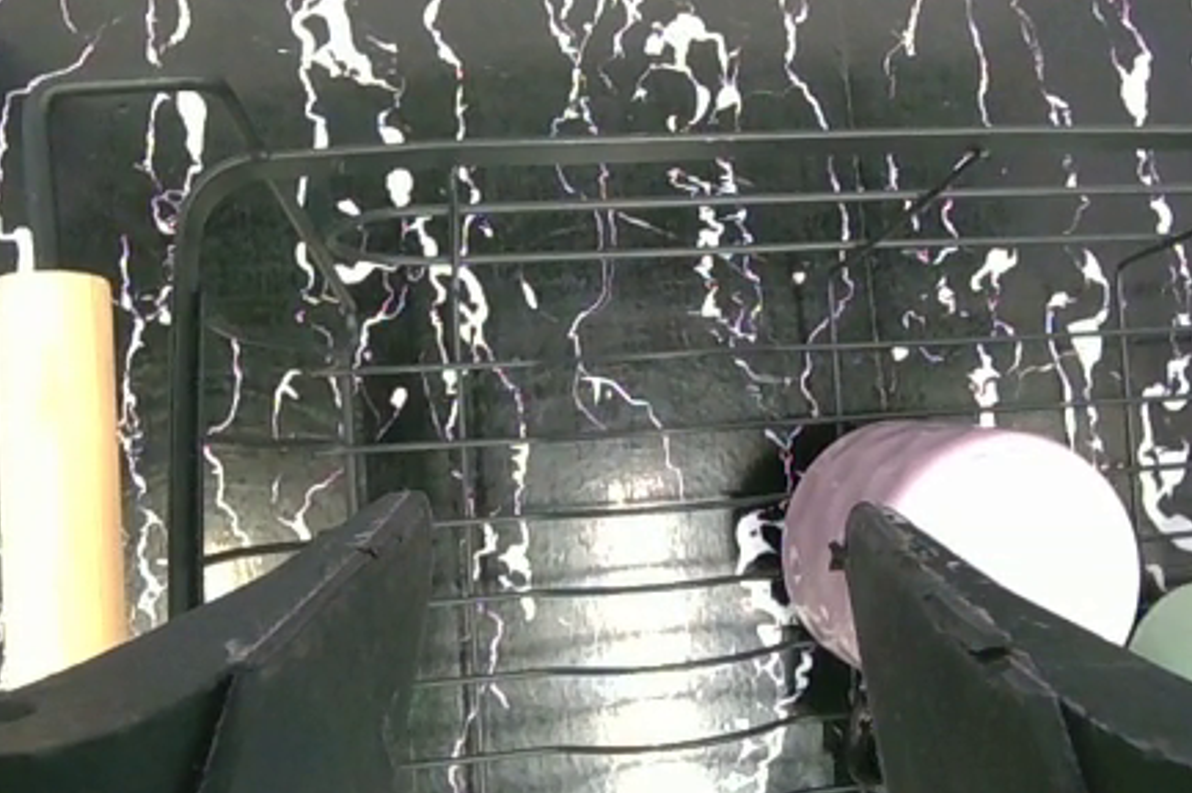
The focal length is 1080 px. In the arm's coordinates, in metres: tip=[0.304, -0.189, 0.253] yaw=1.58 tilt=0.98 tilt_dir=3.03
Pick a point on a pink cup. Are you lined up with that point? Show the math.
Pink cup: at (1017, 502)
Spot straight below the gripper: (525, 507)
Gap right in the picture ≈ 0.129 m
Gap up in the picture ≈ 0.004 m
Picture right, in the arm's axes = (cos(yaw), sin(yaw)) = (cos(1.58), sin(1.58)) = (-0.009, 1.000)
Picture up, in the arm's axes = (-sin(yaw), cos(yaw)) = (-1.000, -0.009)
Move = gap right · picture right + gap up · picture up = 0.129 · (-0.009, 1.000) + 0.004 · (-1.000, -0.009) = (-0.005, 0.129) m
Goal = tip + move = (0.304, -0.189) + (-0.005, 0.129) = (0.299, -0.060) m
Length of the move = √((-0.005)² + 0.129²) = 0.129 m
Lined up (within 0.02 m)? 0.129 ≥ 0.02, so no
